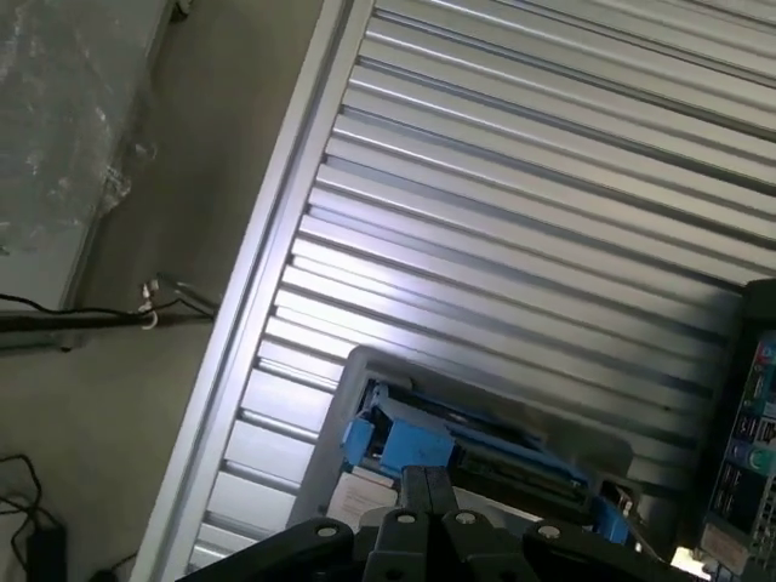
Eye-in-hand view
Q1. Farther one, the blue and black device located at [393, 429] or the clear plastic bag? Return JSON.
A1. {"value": "clear plastic bag"}

